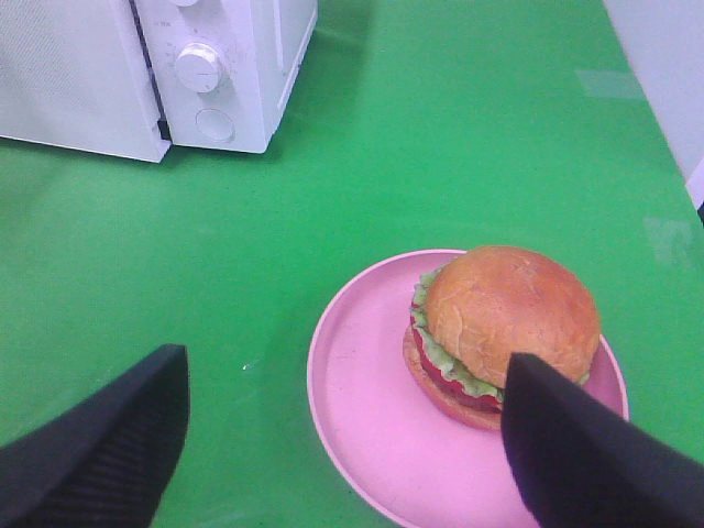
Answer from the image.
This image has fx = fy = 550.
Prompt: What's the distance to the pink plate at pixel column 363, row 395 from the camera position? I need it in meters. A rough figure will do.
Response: 0.38

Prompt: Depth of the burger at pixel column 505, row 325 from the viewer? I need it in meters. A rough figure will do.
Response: 0.31

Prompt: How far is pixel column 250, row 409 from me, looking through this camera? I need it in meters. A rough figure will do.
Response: 0.37

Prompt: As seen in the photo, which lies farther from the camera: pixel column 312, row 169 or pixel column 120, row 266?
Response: pixel column 312, row 169

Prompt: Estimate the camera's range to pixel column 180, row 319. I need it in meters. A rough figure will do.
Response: 0.42

